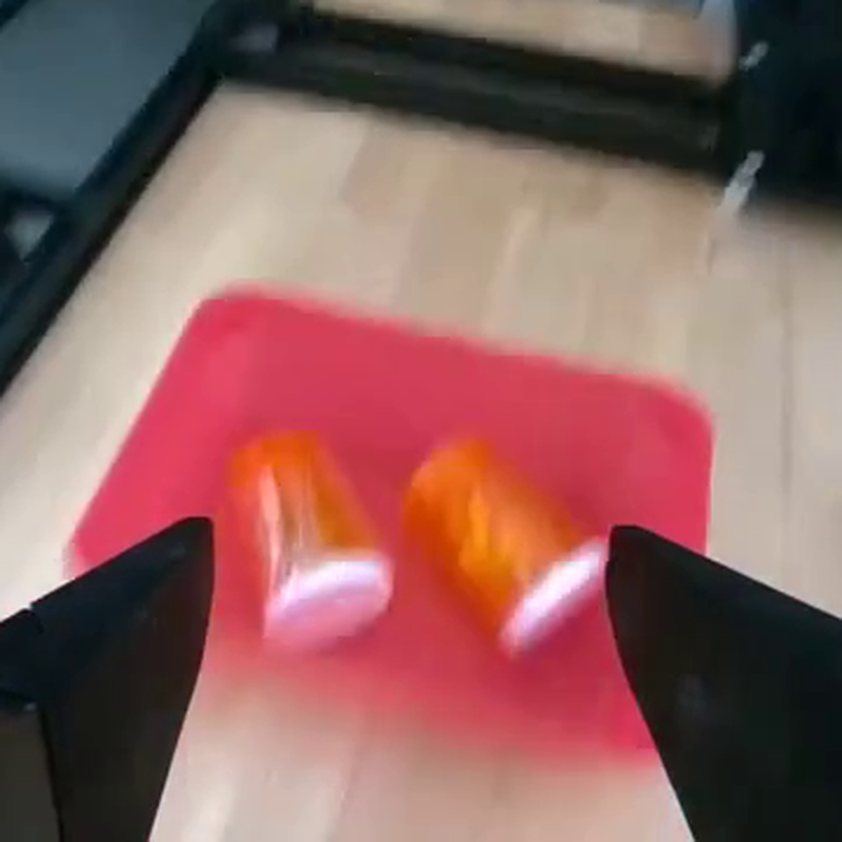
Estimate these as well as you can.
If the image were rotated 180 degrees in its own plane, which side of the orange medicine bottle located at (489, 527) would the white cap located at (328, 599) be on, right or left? right
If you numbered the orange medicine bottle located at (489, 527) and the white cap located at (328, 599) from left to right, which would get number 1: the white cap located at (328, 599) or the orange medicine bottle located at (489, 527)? the white cap
